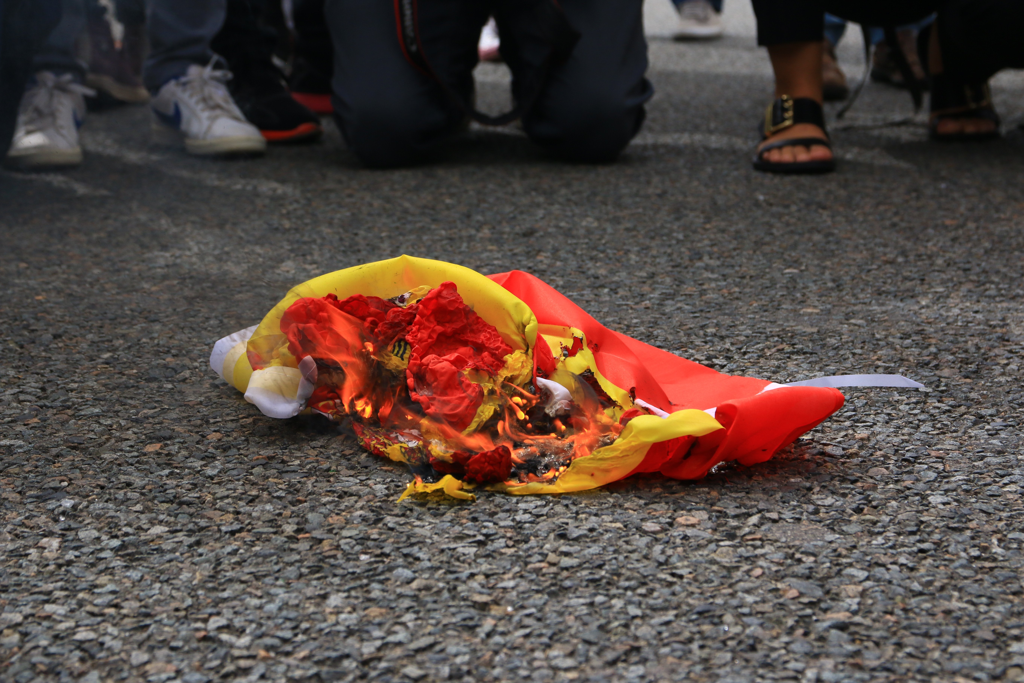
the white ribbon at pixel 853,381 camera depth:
5 feet.
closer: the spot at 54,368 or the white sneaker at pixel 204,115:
The spot at 54,368.
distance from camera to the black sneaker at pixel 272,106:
9 feet.
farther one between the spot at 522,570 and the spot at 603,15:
The spot at 603,15.
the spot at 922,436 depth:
5 feet.
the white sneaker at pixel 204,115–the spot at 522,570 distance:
4 feet.
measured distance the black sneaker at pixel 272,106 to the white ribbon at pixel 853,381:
5 feet.
